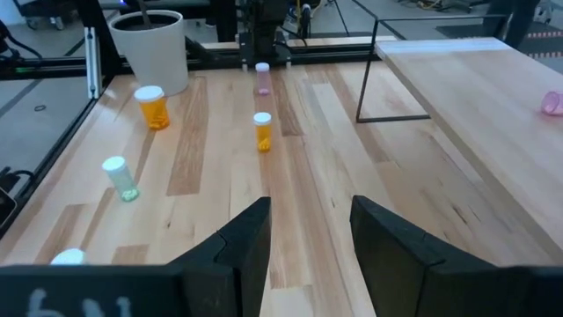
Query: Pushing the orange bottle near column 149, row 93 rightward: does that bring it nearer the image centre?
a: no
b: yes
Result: b: yes
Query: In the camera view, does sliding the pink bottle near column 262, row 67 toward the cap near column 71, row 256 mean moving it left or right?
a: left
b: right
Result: a: left
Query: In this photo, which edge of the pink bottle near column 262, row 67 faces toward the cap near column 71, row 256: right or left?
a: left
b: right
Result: a: left
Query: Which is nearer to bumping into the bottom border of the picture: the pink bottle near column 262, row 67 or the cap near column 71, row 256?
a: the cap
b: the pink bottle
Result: a: the cap
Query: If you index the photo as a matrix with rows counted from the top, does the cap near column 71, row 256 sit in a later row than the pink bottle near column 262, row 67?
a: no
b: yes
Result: b: yes
